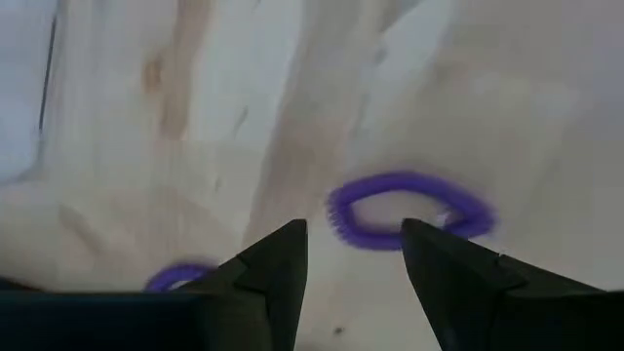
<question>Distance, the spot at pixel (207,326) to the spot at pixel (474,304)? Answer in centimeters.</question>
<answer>5.6</answer>
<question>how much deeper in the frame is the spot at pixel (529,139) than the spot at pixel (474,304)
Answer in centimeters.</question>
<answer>2.1</answer>
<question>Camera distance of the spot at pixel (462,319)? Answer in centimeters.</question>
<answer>7.1</answer>
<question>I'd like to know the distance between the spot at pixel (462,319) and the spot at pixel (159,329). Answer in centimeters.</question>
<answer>6.5</answer>
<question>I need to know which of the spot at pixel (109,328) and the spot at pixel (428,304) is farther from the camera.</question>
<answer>spot at pixel (428,304)</answer>
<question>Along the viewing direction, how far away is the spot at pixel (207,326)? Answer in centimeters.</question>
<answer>3.6</answer>
